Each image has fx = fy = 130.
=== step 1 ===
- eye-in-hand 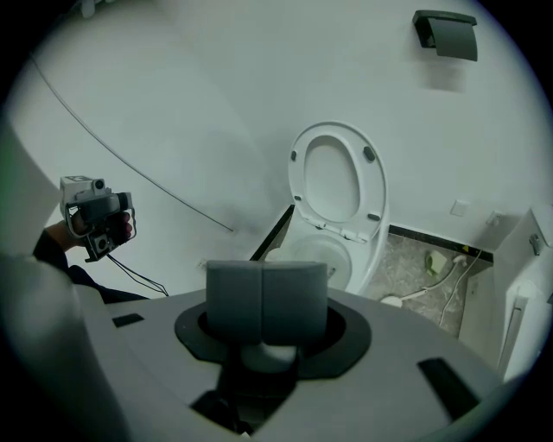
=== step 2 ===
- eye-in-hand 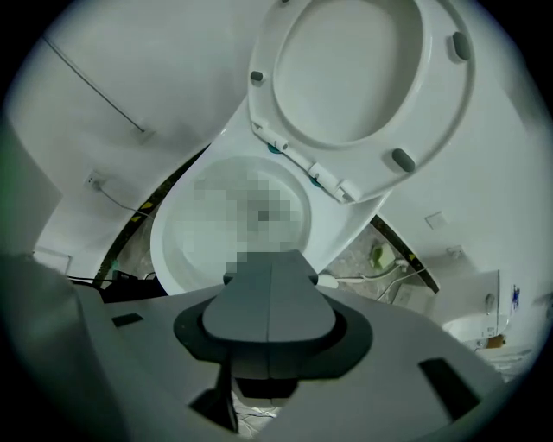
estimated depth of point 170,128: 47cm
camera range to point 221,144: 31cm
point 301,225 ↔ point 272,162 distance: 18cm
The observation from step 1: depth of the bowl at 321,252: 64cm
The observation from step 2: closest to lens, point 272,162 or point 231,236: point 272,162
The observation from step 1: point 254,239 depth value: 110cm
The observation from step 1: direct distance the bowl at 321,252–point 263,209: 64cm
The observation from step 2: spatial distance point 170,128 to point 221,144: 49cm
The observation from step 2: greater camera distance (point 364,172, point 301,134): point 301,134
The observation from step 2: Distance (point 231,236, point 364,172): 39cm
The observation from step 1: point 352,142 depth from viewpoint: 28cm
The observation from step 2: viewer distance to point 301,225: 33cm
